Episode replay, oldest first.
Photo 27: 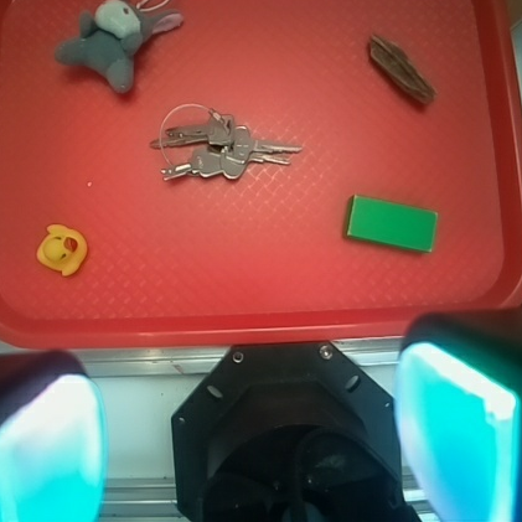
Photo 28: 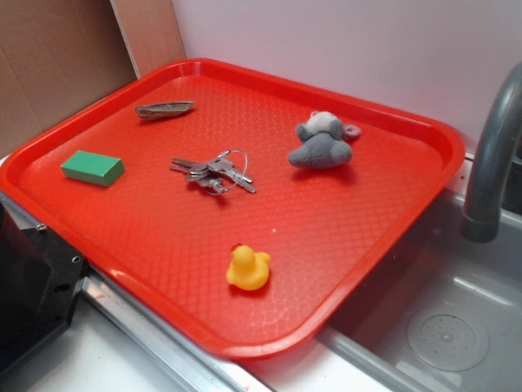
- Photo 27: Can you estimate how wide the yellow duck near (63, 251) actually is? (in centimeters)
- 3.0cm
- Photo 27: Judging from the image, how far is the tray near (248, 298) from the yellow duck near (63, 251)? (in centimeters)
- 13.3cm
